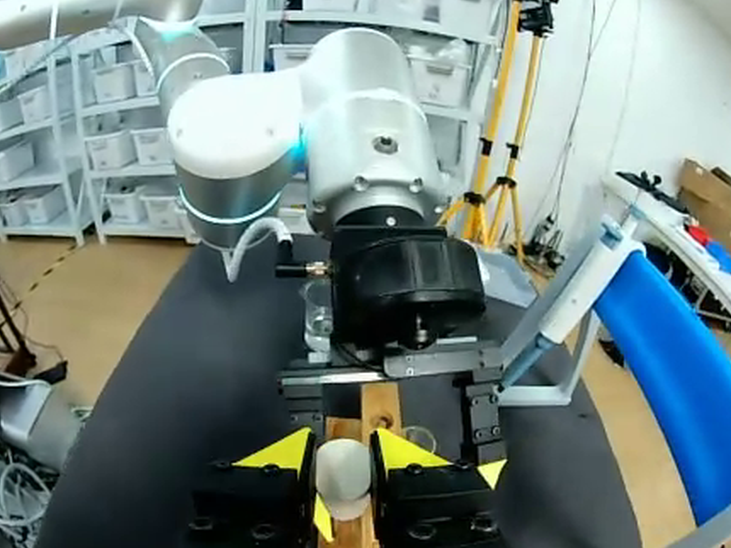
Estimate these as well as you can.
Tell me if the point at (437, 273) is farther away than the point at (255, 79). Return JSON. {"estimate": false}
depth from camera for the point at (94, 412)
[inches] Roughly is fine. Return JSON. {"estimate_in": 13}
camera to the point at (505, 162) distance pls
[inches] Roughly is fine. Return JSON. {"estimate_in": 87}
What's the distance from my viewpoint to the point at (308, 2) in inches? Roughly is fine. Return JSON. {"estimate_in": 52}
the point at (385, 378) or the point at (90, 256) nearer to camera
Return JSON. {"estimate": "point at (385, 378)"}
